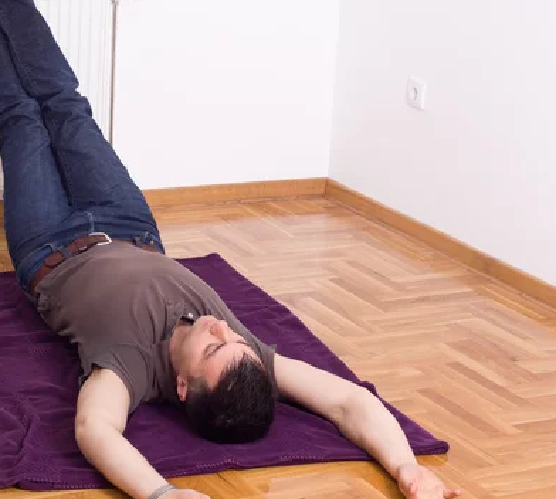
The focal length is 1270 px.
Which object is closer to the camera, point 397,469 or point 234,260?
point 397,469

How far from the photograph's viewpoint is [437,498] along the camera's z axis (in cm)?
260

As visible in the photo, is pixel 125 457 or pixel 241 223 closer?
pixel 125 457

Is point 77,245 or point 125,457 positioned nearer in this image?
point 125,457

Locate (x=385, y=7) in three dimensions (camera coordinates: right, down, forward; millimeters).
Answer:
(377, -851, 4480)

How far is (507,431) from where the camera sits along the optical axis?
300 centimetres

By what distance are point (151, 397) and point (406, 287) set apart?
1333mm

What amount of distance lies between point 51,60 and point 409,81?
1.36m

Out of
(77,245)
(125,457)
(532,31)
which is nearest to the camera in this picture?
(125,457)

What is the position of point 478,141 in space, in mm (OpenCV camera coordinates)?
(645, -349, 4114)

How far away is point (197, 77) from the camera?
4.47 meters

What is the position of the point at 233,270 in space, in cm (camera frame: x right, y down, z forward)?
(-14, 6, 387)

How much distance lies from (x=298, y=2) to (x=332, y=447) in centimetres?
224

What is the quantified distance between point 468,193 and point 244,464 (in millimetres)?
1758

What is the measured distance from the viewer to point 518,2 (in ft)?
12.8

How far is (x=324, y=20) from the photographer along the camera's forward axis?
15.4ft

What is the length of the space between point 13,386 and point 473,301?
1.52 m

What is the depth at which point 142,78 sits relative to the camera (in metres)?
4.35

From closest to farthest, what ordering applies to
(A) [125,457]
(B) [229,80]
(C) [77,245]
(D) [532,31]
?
(A) [125,457] → (C) [77,245] → (D) [532,31] → (B) [229,80]

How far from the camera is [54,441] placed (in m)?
2.71

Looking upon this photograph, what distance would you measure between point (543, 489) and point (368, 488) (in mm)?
382

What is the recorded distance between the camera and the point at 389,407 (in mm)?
3029

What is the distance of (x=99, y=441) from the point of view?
251 cm
